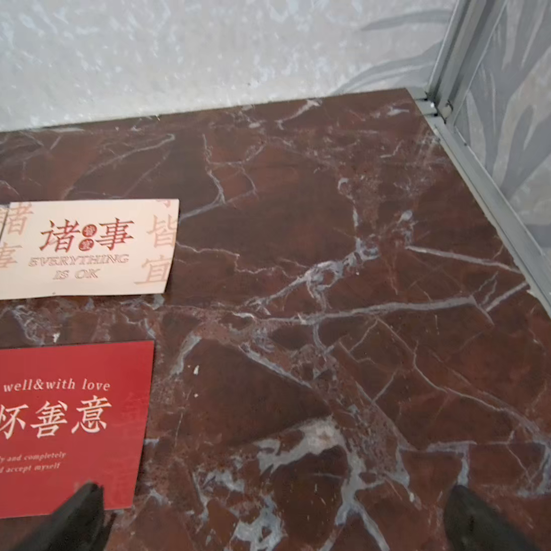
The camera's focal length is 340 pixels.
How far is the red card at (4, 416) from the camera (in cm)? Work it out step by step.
True span ≈ 9.8 cm
Edge pixels: (0, 350), (12, 517)
Apparent span = √((12 - 0)² + (517 - 350)²) = 167 px
Depth = focal length · true span / apparent span = 340 · 9.8 / 167 = 20.0 cm
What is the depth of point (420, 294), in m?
0.250
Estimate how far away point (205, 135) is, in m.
0.346
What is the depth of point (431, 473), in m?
0.192
